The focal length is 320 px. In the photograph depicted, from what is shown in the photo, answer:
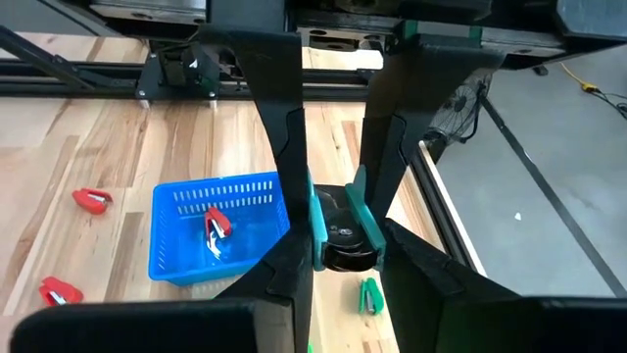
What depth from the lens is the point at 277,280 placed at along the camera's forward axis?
65 mm

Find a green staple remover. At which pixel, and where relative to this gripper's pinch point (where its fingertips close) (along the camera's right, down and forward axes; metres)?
(369, 293), offset (0.047, 0.114, 0.252)

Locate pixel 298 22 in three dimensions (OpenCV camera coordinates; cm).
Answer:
(-0.7, -5.3, 10.7)

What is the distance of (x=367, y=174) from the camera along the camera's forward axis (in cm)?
12.5

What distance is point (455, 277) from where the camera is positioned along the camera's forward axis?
0.218 ft

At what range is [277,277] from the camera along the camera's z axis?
0.067 metres

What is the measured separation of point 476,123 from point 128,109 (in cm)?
191.5

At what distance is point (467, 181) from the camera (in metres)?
1.696

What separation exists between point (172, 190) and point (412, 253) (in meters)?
0.344

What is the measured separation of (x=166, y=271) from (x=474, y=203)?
1592mm

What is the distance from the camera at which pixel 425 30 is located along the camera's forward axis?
10.7cm

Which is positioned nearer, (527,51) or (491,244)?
(527,51)

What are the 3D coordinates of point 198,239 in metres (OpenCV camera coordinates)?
(-0.146, 0.075, 0.383)

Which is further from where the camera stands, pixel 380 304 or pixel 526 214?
pixel 526 214

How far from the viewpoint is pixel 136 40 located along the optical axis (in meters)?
0.603

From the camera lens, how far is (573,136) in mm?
2122

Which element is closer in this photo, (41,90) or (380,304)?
(380,304)

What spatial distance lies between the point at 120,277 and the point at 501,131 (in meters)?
2.217
